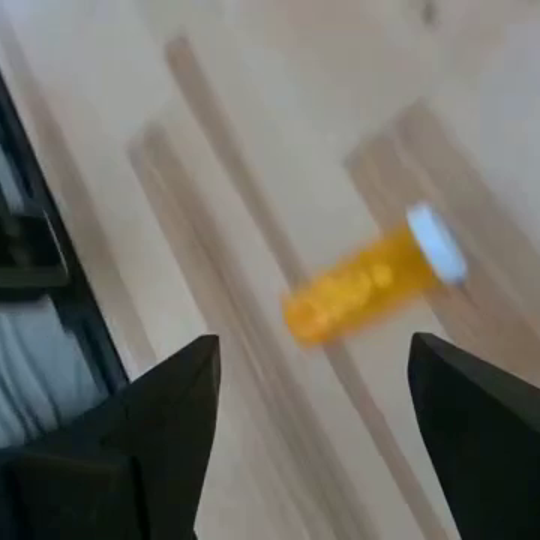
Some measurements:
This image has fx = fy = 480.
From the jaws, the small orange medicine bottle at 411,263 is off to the right as seen in the photo.
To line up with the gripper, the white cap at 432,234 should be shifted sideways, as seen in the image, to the left.
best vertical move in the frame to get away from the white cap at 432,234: down
